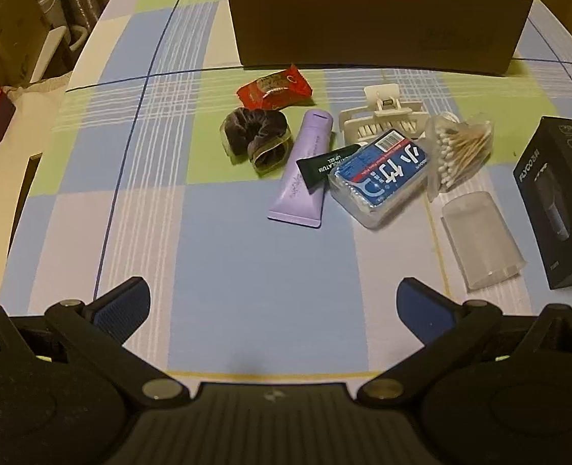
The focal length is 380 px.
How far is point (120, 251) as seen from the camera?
0.311 metres

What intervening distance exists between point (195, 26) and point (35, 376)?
520 millimetres

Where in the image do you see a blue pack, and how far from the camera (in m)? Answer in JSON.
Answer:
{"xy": [378, 176], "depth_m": 0.298}

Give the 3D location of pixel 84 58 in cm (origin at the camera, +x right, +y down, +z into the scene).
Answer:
(-29.5, -24.7, 45.2)

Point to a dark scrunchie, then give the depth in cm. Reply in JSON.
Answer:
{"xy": [254, 135], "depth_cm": 33.6}

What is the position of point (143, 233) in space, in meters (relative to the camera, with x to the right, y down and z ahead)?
(-0.126, 0.003, 0.319)

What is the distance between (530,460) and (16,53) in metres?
1.348

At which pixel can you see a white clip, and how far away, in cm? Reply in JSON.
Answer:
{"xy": [383, 118], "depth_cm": 32.4}

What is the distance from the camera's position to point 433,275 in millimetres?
286

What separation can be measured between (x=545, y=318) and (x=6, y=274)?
40.9 centimetres

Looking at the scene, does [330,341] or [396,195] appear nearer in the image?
[330,341]

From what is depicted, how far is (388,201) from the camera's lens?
29.2 centimetres

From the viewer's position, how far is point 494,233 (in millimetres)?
276

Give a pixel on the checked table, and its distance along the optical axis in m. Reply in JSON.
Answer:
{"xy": [230, 272], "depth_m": 0.299}

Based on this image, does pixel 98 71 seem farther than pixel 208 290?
Yes

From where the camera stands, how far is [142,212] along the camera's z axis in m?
0.329

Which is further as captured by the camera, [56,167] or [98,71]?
[98,71]

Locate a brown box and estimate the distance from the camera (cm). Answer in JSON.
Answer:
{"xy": [375, 39], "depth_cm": 36.8}

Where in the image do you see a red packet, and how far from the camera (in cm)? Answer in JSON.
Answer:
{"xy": [275, 91], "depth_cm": 36.1}

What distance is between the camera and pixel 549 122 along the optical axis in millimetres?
254

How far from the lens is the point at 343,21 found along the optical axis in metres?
0.350

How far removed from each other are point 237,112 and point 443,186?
0.657 ft

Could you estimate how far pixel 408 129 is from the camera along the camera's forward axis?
33.2cm
